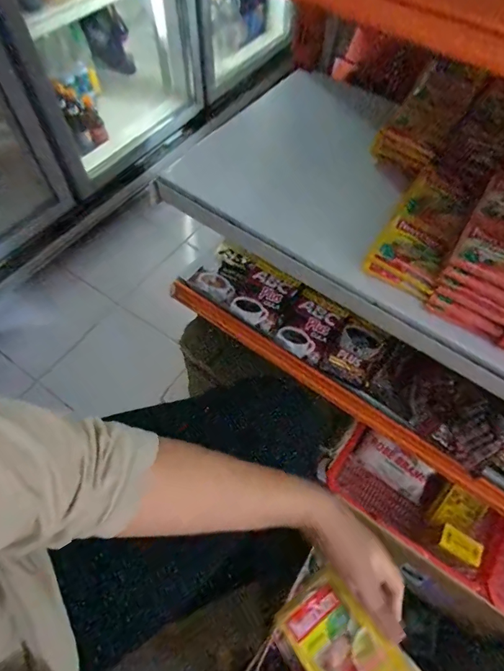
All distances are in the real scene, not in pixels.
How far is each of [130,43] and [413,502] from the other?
1.633 m

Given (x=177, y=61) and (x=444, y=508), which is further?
(x=177, y=61)

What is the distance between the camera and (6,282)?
1009mm

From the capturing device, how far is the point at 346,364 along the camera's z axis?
561 millimetres

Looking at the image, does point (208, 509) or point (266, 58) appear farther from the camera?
point (266, 58)

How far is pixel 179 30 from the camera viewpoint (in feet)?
3.966

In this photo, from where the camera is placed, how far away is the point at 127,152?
1186mm

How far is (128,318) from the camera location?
1.116 m

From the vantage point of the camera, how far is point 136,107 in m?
1.164

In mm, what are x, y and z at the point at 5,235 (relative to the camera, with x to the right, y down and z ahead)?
(-580, -235, 929)

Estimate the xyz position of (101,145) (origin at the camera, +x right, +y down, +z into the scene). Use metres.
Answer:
(-0.435, -0.549, 1.148)

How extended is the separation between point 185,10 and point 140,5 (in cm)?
20.8

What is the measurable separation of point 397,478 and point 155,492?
574mm

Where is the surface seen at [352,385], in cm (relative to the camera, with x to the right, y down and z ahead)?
(14.3, 7.2, 55.7)

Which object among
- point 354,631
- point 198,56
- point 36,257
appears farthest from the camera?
point 198,56

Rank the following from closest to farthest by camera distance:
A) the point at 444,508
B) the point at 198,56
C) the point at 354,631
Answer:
the point at 354,631 < the point at 444,508 < the point at 198,56

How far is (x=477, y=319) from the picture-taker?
38.6cm

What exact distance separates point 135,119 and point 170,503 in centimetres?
116.6

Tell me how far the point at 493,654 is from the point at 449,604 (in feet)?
0.226

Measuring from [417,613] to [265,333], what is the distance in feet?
1.534

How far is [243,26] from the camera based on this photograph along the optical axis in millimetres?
1546

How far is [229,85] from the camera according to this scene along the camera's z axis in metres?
1.349

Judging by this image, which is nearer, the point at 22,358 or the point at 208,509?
the point at 208,509
